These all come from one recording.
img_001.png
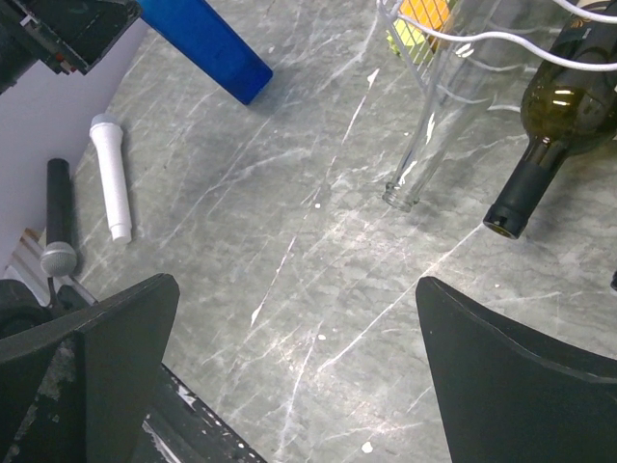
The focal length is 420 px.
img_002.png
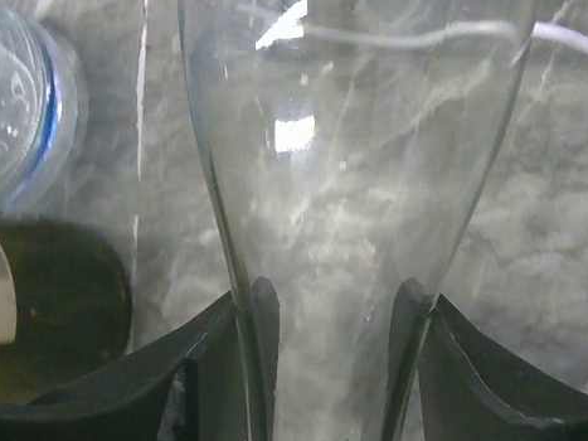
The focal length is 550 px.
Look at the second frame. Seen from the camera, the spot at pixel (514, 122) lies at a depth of 16 centimetres.
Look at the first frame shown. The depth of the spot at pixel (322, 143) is 49 centimetres.
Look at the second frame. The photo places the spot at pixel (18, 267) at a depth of 17 centimetres.
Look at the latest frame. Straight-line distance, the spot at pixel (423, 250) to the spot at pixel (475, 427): 10 centimetres.
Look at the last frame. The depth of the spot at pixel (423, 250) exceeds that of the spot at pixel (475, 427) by 10 centimetres.
